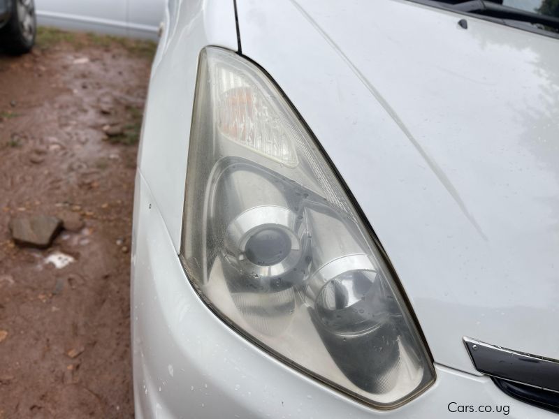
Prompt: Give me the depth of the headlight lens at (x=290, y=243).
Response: 108.4 cm.

